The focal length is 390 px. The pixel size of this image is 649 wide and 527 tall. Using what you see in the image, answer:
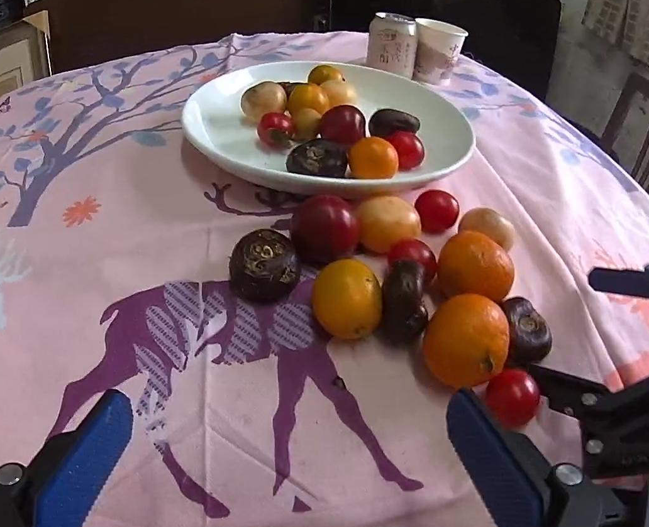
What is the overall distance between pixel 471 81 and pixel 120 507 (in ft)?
1.990

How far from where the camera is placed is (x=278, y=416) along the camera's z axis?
16.9cm

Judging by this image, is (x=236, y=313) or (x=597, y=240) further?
(x=597, y=240)

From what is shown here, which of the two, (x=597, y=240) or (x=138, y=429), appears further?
(x=597, y=240)

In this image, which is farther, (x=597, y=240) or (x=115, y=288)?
(x=597, y=240)

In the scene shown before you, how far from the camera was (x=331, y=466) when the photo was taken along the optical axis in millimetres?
154

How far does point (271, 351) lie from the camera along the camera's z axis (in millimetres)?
193

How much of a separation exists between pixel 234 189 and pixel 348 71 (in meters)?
0.234

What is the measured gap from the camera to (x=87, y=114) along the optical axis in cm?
36.7

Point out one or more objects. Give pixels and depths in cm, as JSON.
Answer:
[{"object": "drink can", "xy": [392, 39], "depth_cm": 42.8}, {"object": "paper cup", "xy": [439, 49], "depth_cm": 44.2}, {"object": "deer-print cloth", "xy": [42, 313], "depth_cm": 19.0}, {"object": "white plate", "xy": [218, 124], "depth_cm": 33.0}]

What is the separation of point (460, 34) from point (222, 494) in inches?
21.24

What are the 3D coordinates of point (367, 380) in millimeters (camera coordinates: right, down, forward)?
(22, 58, 186)

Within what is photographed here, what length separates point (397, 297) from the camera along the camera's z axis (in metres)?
0.179

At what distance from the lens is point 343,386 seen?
0.600ft

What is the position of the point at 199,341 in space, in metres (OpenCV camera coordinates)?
(-0.065, 0.041, 0.193)

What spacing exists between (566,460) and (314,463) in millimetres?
133

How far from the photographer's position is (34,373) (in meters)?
0.162

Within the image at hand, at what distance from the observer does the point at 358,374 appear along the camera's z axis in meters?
0.188
